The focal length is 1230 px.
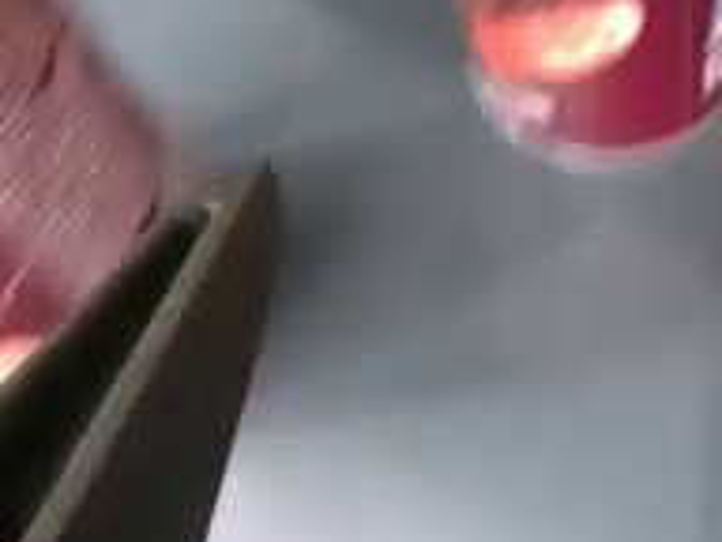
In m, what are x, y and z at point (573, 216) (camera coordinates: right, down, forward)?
(0.048, -0.012, 0.275)

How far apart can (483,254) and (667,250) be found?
0.134 feet

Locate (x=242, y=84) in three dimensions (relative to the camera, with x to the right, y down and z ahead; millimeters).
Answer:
(-26, -44, 309)

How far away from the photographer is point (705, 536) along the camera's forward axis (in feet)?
0.781

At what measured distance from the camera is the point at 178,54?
317 mm

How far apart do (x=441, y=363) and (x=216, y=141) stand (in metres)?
0.079

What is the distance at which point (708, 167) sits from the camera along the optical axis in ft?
0.893

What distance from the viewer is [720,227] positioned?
26.5cm

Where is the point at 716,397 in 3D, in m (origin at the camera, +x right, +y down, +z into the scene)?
(0.074, 0.027, 0.249)

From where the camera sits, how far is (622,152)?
0.909ft

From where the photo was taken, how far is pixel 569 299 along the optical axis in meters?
0.266

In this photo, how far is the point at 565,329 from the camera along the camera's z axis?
0.263 meters

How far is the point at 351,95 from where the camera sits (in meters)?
0.301

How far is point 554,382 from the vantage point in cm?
25.9
